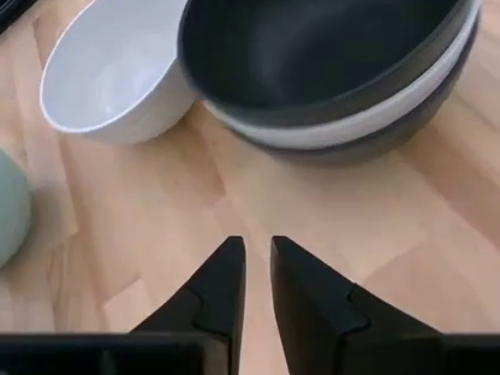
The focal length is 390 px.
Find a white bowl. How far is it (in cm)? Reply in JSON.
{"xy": [117, 96], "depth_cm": 36.5}
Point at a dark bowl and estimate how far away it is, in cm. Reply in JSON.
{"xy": [309, 37], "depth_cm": 25.5}
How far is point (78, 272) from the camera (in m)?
0.334
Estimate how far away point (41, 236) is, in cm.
37.4
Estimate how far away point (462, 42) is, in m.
0.174
